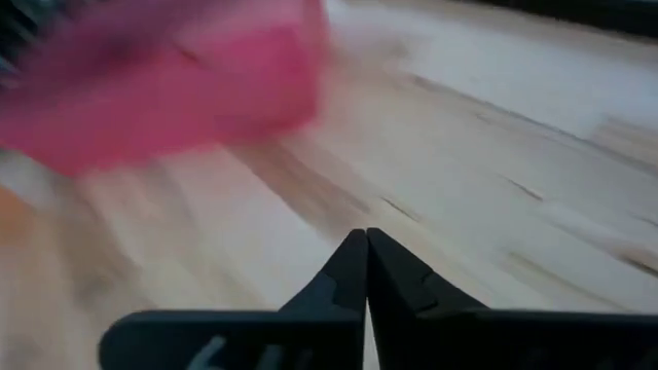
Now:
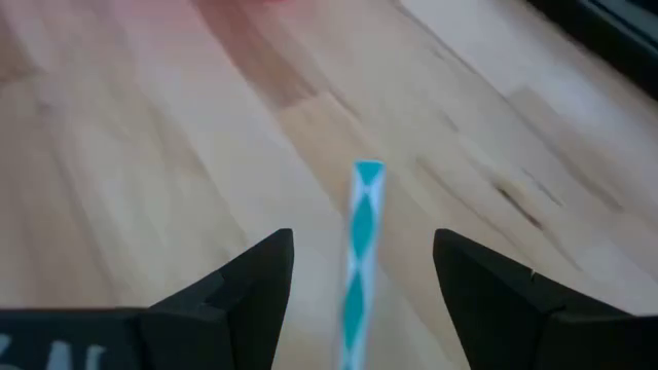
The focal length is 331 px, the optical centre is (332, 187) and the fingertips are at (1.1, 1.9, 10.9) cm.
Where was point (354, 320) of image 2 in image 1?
out of view
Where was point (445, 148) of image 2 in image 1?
[535, 227]
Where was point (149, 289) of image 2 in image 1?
out of view
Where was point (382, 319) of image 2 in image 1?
out of view
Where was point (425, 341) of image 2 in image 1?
out of view
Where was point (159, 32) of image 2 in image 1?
[213, 189]
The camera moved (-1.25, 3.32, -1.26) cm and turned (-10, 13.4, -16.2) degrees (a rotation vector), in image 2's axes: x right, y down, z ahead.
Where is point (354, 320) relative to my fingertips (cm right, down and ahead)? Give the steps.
In image 1: out of view, so can't triangulate
Depth by eye ≈ 13.8 cm
Right of the camera = (x - centre x) * depth / focal length = (354 - 332) * 13.8 / 331 = 0.9 cm
Down from the camera = (y - centre y) * depth / focal length = (320 - 187) * 13.8 / 331 = 5.5 cm
From the fingertips = (right, down, depth) - fingertips = (0.9, 5.5, 13.8) - (1.1, 1.9, 10.9) = (-0.2, 3.6, 2.9) cm
Would closing now pinch that exact spot? no
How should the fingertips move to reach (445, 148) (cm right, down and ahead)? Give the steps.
In image 1: (535, 227)
Lens distortion: small
Corrected for the turn = (535, 227) rotated by (10, -13.4, 16.2) degrees = (430, 207)
Parallax in y = 207 - 148 = 59 px
Pixels from centre = 207 - 187 = 20 px
Depth = (focal length * move down - pixels from centre * move ahead) / parallax = (331 * 3.32 - 20 * (-1.26)) / 59 = (1098.92 - (-25.2)) / 59 = 1124.12 / 59 = 19.1 cm
Right of the camera = (x - centre x) * depth / focal length = (445 - 332) * 19.1 / 331 = 6.5 cm
Down from the camera = (y - centre y) * depth / focal length = (148 - 187) * 19.1 / 331 = -2.3 cm
From the fingertips = (right, down, depth) - fingertips = (6.5, -2.3, 19.1) - (1.1, 1.9, 10.9) = (5.4, -4.2, 8.2) cm
Would closing now pinch that exact spot? no
